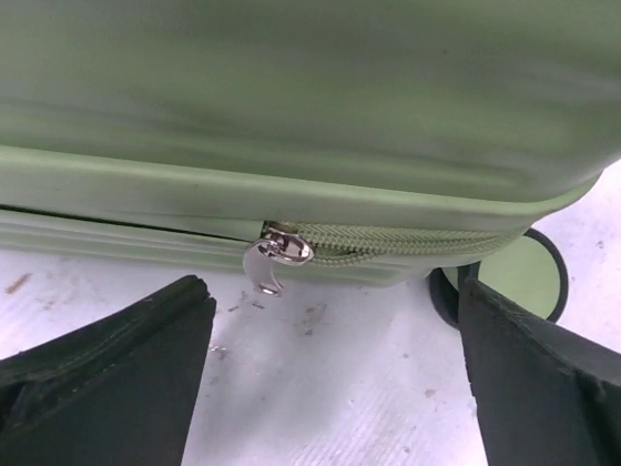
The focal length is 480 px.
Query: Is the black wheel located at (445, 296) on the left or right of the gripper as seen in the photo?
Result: From what I can see, right.
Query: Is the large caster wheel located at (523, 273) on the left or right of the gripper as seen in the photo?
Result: From what I can see, right.
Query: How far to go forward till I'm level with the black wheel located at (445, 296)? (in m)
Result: About 0.050 meters.
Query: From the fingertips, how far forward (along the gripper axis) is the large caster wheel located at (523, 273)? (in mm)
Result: 51 millimeters in the pointing direction.
